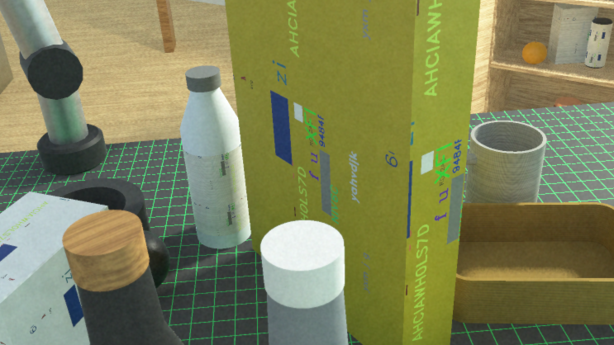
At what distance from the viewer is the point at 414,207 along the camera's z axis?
0.396 metres

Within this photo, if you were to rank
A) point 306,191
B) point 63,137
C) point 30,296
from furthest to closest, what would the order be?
point 63,137, point 306,191, point 30,296

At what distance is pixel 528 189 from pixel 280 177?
9.16 inches

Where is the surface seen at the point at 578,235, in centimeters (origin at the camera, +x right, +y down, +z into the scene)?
(24.6, 5.7, 59.1)

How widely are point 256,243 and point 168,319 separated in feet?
0.363

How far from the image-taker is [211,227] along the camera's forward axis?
601 mm

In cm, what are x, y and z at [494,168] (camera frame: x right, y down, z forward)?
(16.7, -0.3, 57.6)

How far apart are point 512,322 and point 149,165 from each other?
451 millimetres

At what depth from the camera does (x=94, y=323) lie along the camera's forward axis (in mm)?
249

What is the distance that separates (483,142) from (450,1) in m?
0.301

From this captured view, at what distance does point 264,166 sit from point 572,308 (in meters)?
0.265

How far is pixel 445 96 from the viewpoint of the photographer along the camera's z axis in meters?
0.373

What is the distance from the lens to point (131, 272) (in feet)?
0.789

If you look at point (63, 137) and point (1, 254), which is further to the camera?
point (63, 137)

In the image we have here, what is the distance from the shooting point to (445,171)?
15.78 inches

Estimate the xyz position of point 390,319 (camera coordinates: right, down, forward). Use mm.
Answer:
(59, 104, 452)

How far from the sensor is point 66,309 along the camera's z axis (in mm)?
384

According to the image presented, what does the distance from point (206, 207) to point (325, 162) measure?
0.180m

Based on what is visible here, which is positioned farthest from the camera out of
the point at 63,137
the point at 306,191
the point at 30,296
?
the point at 63,137

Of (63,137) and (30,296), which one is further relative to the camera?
(63,137)

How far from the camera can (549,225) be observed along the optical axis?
58.7 centimetres

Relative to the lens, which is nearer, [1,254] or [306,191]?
[1,254]

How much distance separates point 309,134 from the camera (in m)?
0.455
